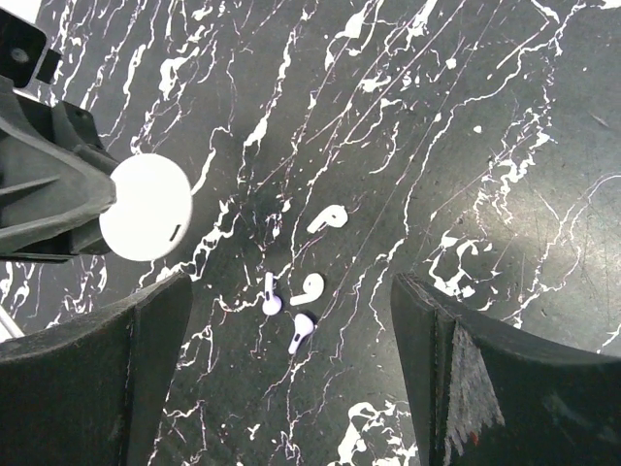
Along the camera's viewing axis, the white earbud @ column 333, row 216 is 28 cm out.
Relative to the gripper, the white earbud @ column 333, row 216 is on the right.
